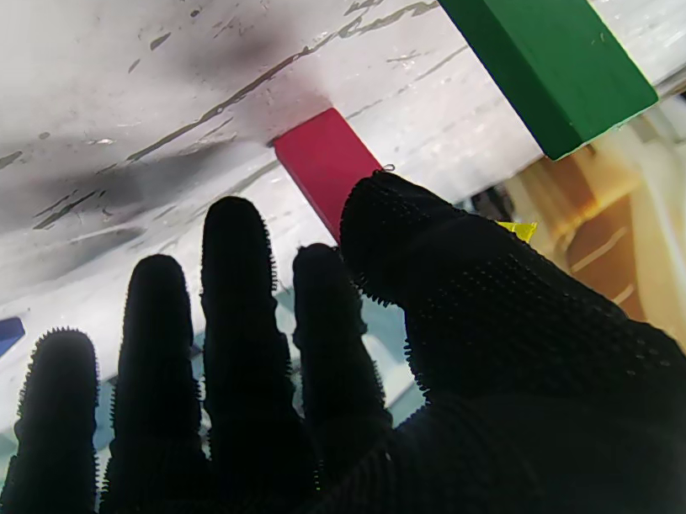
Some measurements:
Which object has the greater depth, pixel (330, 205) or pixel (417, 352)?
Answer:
pixel (330, 205)
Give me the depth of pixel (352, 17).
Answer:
around 85 millimetres
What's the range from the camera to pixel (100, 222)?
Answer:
around 100 millimetres
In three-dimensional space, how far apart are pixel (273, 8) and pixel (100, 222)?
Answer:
around 62 millimetres
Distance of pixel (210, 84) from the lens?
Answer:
around 78 millimetres
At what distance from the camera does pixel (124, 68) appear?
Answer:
around 61 millimetres
